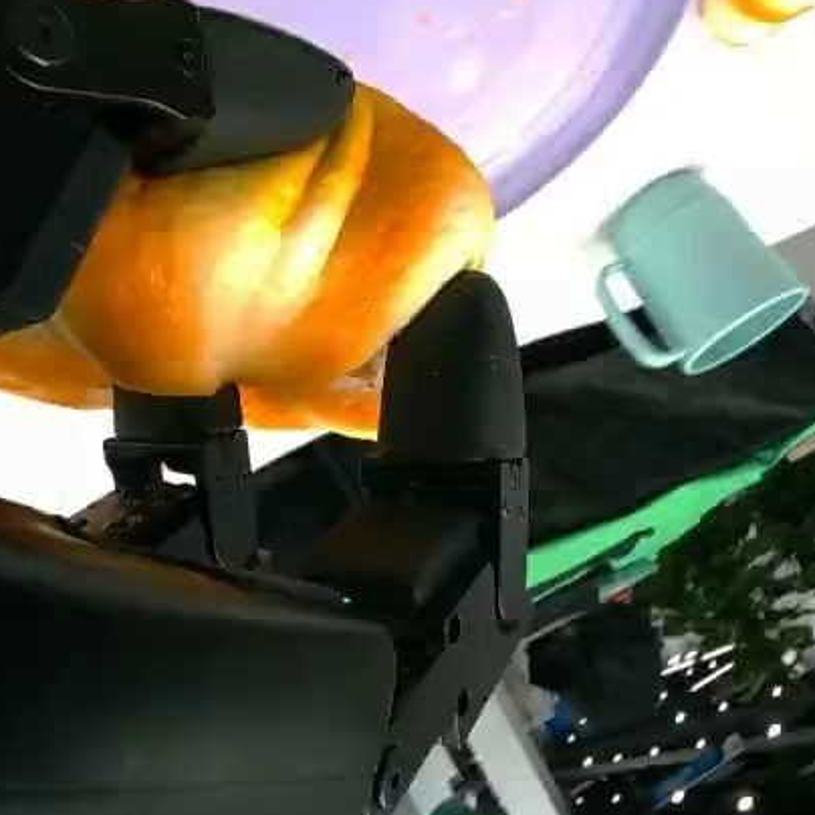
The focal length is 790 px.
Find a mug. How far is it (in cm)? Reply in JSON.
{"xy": [717, 289], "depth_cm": 41.6}
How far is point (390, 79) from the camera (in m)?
0.261
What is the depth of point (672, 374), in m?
0.977
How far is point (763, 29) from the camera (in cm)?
29.9
